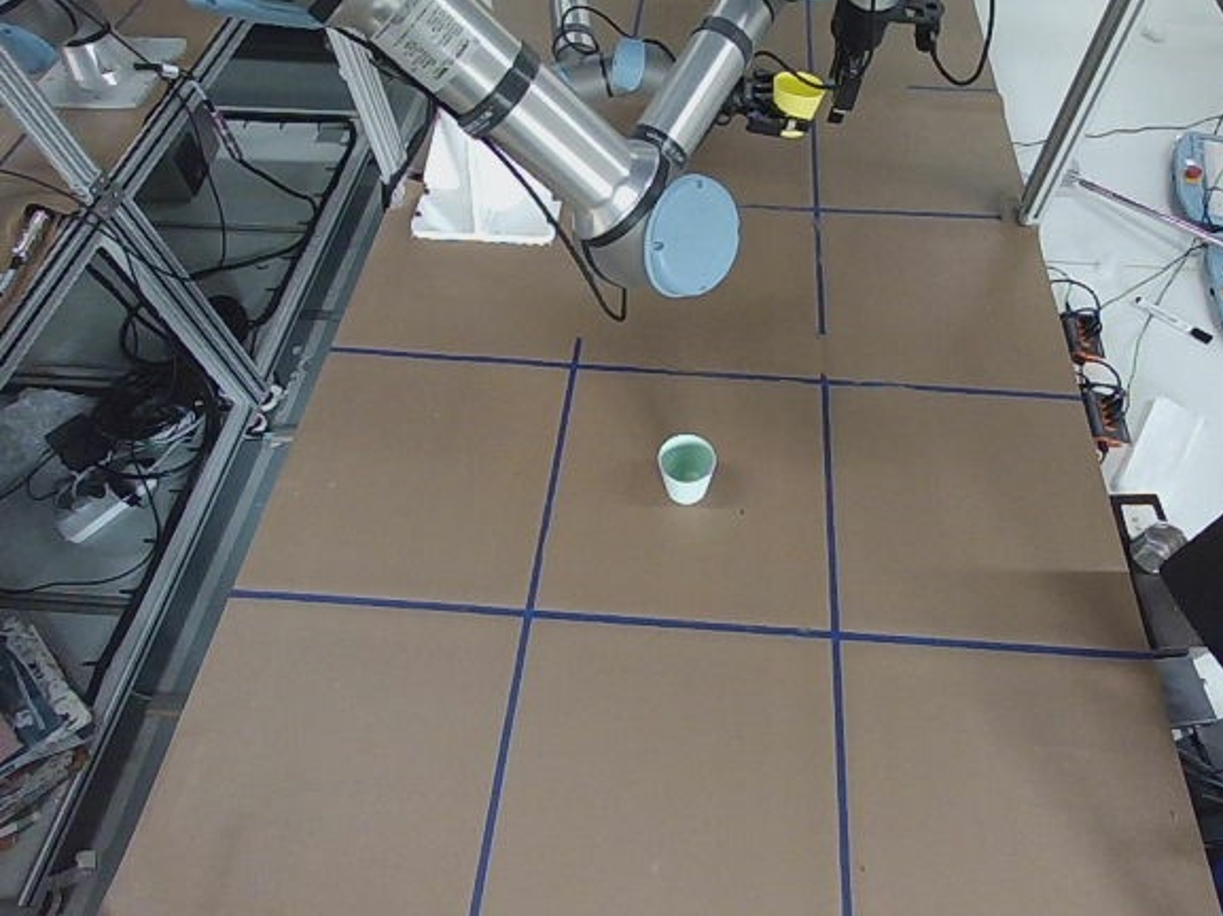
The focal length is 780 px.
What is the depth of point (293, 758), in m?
0.922
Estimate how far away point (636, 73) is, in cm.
122.8
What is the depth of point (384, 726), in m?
0.941
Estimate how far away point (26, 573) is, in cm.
180.9
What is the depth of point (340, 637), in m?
1.004
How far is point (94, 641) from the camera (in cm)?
171.5
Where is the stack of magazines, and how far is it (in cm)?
(45, 721), 152.0 cm
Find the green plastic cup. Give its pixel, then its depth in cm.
(687, 461), 112.6 cm
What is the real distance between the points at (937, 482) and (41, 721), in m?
1.728
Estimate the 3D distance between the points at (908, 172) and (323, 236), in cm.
180.7
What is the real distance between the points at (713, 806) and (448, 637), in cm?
38.7
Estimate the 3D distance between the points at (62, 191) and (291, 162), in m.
1.234
